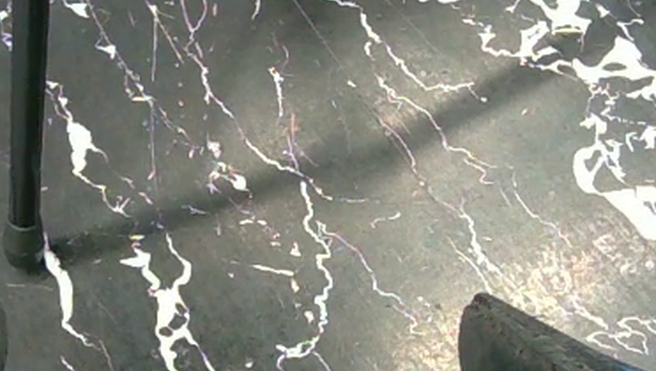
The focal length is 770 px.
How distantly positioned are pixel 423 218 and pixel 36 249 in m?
0.17

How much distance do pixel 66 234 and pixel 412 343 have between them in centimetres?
16.4

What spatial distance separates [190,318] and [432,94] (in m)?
0.15

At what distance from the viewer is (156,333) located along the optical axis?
0.32m

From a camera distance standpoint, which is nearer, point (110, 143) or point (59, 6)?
point (110, 143)

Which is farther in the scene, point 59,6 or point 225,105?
point 59,6

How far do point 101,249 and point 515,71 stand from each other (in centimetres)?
20.2

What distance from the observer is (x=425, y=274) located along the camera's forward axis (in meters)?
0.32

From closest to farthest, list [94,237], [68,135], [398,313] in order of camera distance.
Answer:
1. [398,313]
2. [94,237]
3. [68,135]

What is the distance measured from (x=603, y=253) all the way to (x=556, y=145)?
5.0cm

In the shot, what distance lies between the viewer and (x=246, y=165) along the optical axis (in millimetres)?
348

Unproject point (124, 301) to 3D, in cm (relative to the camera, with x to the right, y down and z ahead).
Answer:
(-9.0, 5.1, 32.9)

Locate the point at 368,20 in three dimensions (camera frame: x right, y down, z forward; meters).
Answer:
(0.018, -0.078, 0.371)

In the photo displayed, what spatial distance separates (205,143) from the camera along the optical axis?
0.35m

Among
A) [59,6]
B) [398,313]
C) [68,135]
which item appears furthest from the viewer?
[59,6]

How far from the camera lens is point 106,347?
32.2 centimetres

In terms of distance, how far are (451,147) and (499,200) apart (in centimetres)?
3.1

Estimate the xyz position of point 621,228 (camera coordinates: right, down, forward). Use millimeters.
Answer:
(116, 18, 318)

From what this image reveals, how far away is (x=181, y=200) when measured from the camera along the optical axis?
345 mm

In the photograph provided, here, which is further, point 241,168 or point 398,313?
point 241,168

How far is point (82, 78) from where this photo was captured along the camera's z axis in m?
0.38

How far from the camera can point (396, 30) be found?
367 mm

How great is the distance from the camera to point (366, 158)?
1.125 feet
